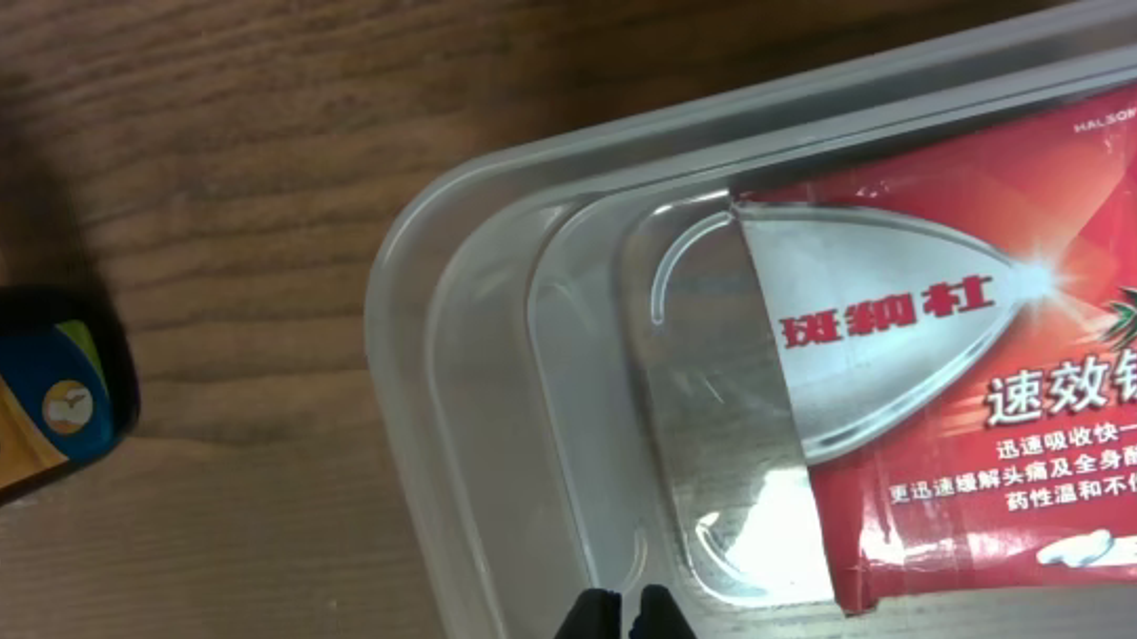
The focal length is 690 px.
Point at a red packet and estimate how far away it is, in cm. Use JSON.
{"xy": [963, 259], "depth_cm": 12.3}
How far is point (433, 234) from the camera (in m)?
0.175
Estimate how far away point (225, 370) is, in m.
0.192
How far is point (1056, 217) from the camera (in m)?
0.119
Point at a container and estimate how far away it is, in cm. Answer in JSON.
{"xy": [585, 396], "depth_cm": 18.2}
